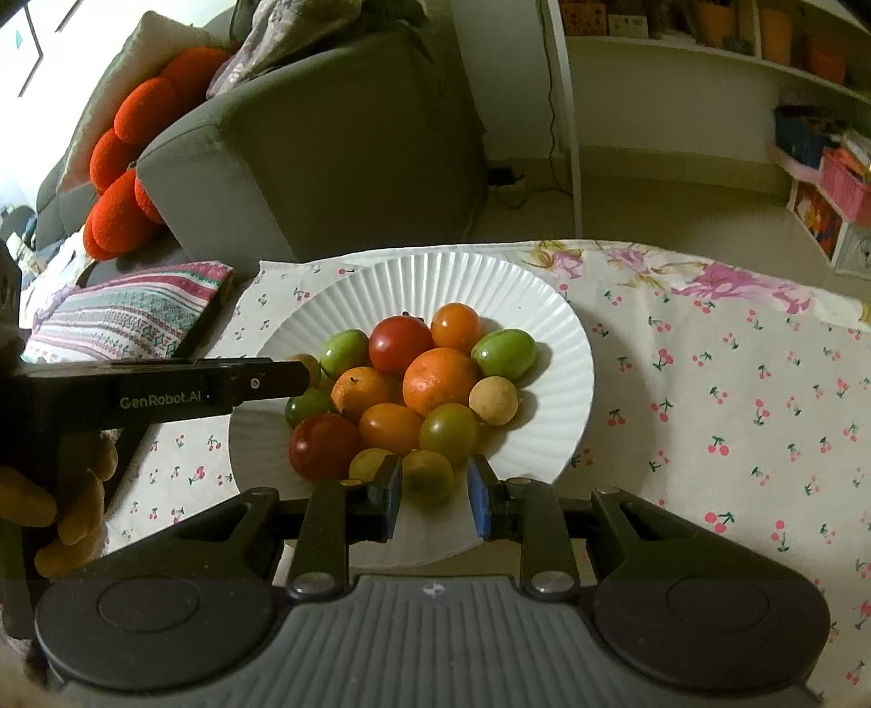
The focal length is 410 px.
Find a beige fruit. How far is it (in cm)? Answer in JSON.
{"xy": [494, 399], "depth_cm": 19.3}
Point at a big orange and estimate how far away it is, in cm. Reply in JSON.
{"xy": [440, 377], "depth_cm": 20.9}
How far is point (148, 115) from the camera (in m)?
0.433
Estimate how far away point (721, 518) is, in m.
0.162
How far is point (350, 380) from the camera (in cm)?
23.0
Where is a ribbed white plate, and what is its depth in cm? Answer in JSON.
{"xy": [537, 446], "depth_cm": 18.1}
